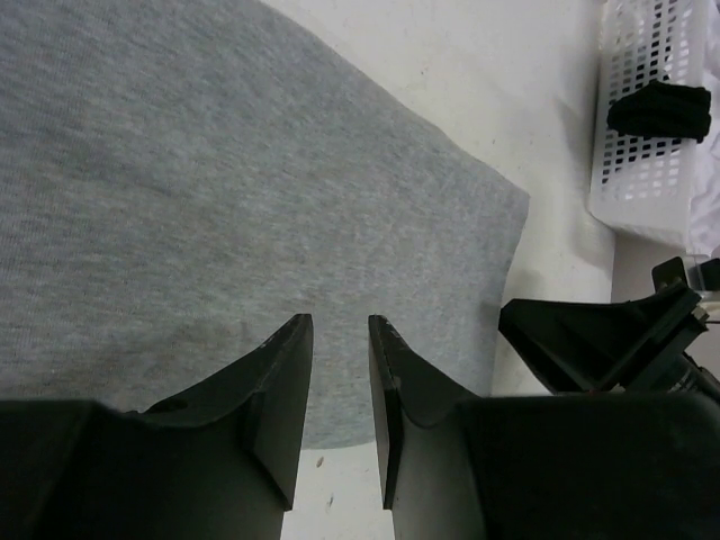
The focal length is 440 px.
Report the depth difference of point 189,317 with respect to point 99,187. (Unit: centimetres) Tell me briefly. In this image, point 189,317 is behind point 99,187 by roughly 2.5 cm.
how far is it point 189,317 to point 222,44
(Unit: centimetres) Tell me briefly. The segment joining point 189,317 and point 222,44 has a length of 11.1 cm.
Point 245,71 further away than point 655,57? no
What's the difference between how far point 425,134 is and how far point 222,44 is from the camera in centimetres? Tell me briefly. Subtracting the depth of point 222,44 from that of point 425,134 gives 10.7 cm.
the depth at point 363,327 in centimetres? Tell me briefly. The estimated depth of point 363,327 from the camera is 24.9 cm.
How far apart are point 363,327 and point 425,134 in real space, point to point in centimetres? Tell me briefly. Between point 363,327 and point 425,134, the distance is 13.2 cm.
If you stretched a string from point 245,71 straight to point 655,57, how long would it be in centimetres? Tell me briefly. The distance separating point 245,71 and point 655,57 is roughly 50.9 cm.
